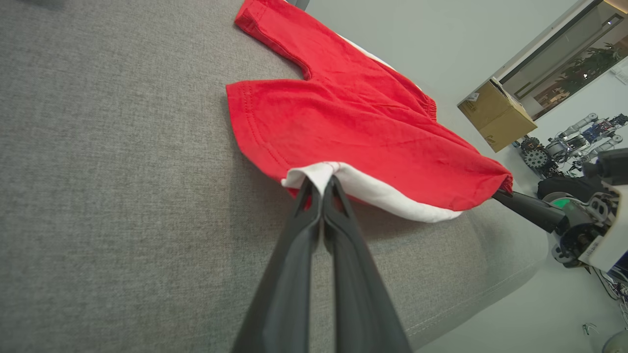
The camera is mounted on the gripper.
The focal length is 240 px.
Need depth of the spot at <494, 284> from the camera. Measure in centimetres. Roughly 26.6 cm.
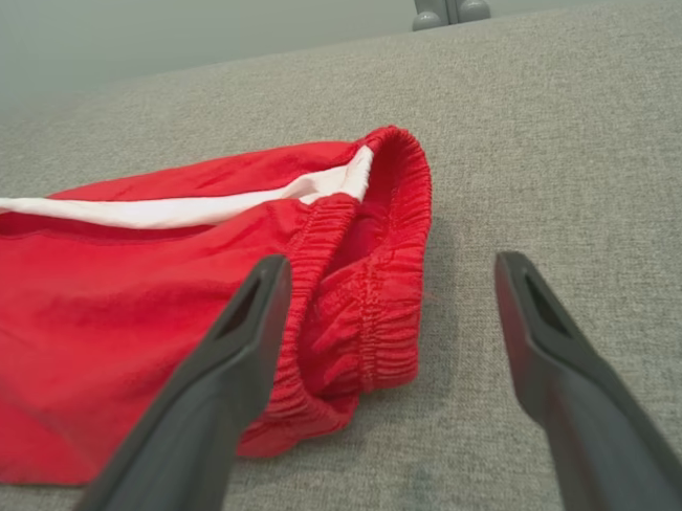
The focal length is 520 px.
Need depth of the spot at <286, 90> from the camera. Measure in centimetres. Roughly 34.2 cm.
